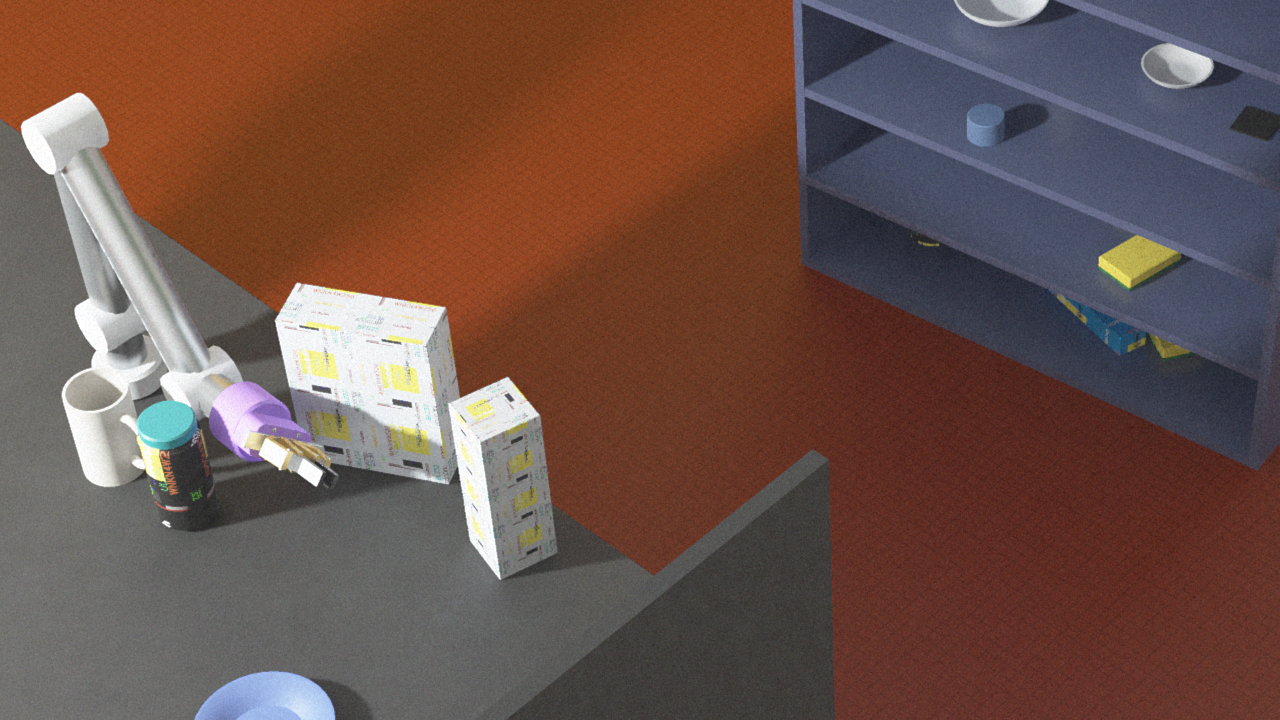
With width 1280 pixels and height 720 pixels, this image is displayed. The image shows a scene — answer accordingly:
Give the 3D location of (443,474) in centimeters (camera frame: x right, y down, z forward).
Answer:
(-21.1, 12.3, 292.3)

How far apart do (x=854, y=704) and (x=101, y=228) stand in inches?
55.17

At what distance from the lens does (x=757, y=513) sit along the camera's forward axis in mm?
2428

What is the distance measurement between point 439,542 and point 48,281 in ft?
2.167

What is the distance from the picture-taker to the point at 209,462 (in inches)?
113.55

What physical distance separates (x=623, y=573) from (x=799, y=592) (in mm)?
321

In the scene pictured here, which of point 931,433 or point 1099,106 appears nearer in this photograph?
point 1099,106

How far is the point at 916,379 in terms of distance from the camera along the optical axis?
4232 mm

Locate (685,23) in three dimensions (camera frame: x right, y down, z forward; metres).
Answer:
(0.082, -0.609, 4.935)

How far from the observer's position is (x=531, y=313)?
4399 mm

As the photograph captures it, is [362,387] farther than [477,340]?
No

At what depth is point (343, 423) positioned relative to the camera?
2.914m

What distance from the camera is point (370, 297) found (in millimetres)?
2848

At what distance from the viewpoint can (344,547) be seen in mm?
2875

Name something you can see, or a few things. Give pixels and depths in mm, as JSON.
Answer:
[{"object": "mug", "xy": [104, 425], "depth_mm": 2900}]

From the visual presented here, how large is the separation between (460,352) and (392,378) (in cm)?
150.3

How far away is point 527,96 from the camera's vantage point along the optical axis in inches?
189.36
